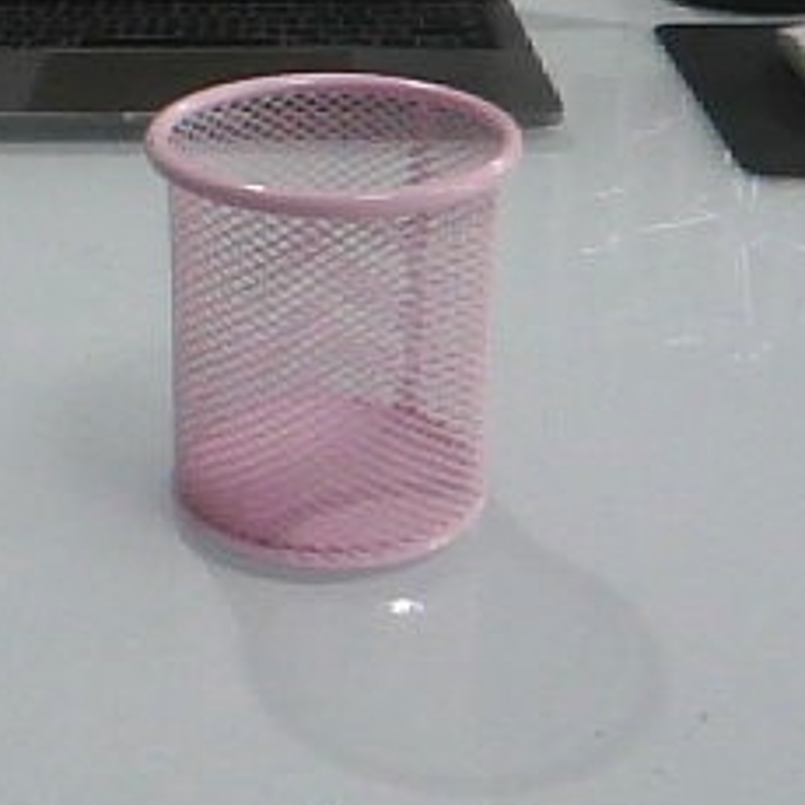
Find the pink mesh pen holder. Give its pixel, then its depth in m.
(334, 236), 0.380 m
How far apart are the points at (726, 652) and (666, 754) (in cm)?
3.9
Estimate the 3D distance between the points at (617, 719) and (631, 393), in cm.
14.6
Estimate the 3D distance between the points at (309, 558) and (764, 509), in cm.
12.1
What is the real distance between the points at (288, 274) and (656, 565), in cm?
11.7
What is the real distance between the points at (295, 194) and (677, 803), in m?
0.147
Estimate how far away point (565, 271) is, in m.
0.572
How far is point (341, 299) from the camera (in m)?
0.386
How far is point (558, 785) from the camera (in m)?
0.347
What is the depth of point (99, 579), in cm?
41.4
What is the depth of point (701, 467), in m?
0.458
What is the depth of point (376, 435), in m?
0.400
